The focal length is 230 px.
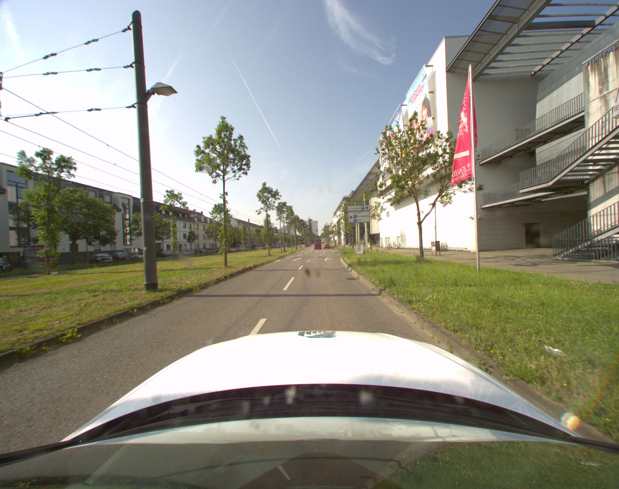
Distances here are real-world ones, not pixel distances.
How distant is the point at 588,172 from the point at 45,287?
85.2 ft

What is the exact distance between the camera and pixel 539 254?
15763 mm

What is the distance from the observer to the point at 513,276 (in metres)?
6.91

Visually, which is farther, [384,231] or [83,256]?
[384,231]

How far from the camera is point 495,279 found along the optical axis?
6.63 m

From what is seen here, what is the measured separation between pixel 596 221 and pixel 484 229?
9.12 meters

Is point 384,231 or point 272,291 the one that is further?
point 384,231

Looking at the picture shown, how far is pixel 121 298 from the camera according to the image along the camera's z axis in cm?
613

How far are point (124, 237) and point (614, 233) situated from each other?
200ft

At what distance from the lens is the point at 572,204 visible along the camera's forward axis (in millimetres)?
21394

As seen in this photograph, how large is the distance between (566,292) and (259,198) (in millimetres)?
24607

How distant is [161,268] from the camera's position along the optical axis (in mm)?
15859

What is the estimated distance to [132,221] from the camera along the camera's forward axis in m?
39.0

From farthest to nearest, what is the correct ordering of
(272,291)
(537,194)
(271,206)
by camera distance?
1. (271,206)
2. (537,194)
3. (272,291)

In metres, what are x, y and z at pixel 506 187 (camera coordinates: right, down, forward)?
(17.80, -5.09, 21.42)

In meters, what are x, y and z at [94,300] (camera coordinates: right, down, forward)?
(-5.48, 1.41, 5.77)

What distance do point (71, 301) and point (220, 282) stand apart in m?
4.28

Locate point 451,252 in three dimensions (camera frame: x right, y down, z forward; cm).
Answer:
(1338, 90, 2257)

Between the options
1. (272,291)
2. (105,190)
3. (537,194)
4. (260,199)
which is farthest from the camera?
(105,190)

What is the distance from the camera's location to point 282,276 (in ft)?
36.1

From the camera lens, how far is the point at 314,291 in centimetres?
738

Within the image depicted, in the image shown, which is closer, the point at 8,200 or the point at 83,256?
the point at 8,200

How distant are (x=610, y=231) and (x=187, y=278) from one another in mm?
18632
